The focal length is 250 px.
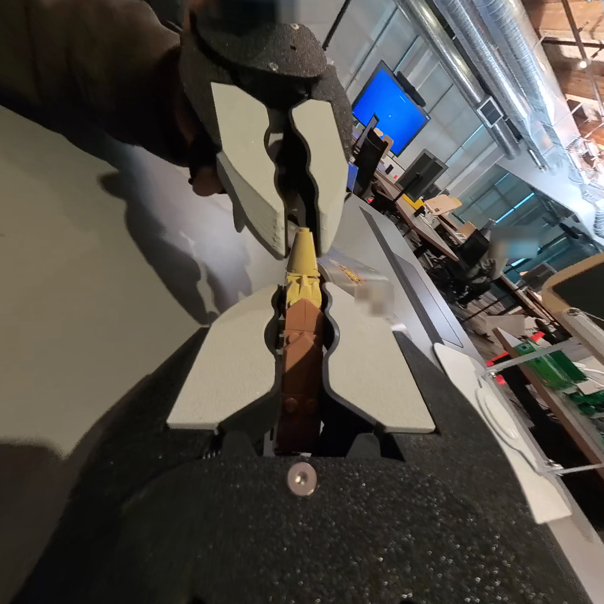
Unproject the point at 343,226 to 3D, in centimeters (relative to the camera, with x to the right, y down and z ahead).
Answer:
(8.6, -15.5, 52.5)

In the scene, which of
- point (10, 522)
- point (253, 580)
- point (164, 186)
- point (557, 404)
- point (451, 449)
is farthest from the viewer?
point (557, 404)

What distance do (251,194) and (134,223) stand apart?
14.6 centimetres

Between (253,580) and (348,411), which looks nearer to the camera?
(253,580)

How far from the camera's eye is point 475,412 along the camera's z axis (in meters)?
0.068

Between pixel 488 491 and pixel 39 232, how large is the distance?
0.244 m

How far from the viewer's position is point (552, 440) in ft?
4.029

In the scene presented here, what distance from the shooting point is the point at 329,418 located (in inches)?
2.94

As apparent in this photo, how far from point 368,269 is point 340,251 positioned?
6.7cm

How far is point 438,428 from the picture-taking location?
6.4 centimetres

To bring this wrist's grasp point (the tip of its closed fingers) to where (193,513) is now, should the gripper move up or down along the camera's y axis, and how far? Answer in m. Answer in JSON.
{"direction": "down", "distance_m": 0.046}

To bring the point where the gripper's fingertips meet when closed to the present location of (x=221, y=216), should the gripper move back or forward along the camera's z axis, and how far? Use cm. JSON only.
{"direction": "forward", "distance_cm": 14.3}

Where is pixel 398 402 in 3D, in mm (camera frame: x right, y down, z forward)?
(27, 28, 69)

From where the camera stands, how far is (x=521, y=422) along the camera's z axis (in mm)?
428

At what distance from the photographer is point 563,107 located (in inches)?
162.99

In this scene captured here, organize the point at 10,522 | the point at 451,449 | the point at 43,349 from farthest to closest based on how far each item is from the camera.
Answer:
the point at 43,349
the point at 10,522
the point at 451,449

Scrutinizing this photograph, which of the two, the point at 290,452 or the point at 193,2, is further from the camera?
the point at 193,2

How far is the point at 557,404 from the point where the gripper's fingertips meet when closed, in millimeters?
1652

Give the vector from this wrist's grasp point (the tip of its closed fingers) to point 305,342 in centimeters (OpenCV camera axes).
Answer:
(0.2, 2.4, -4.5)

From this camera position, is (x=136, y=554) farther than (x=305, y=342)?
No

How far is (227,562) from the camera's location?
0.040m

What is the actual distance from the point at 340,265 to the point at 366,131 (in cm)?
257.2

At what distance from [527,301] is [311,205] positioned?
4930 mm

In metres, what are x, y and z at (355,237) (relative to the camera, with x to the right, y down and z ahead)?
(0.111, -0.136, 0.532)

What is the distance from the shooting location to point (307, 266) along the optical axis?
12.0 centimetres

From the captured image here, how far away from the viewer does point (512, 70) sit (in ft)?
12.927

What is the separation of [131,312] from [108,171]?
0.153 m
